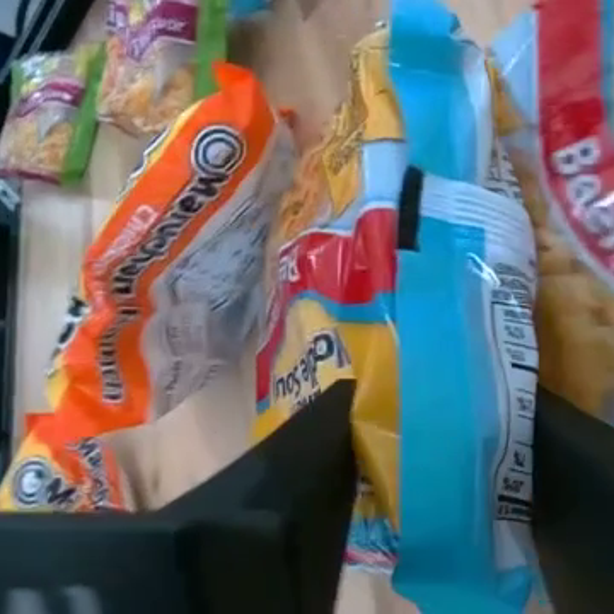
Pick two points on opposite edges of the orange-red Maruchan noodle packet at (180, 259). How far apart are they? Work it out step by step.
Actual span ≈ 12.4 cm
Opposite edges: (120, 428), (248, 72)
Span in pixels = sqrt((248 - 120)^2 + (428 - 72)^2) = 378 px
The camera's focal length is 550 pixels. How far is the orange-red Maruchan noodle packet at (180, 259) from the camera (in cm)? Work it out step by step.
Distance = focal length * actual span / span in pixels = 550 * 12.4 / 378 = 18.0 cm
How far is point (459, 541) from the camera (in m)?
0.079
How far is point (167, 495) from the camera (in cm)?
25.5
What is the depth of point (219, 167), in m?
0.176
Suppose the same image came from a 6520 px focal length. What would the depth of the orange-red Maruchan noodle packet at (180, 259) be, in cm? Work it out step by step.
Distance = focal length * actual span / span in pixels = 6520 * 12.4 / 378 = 213.9 cm
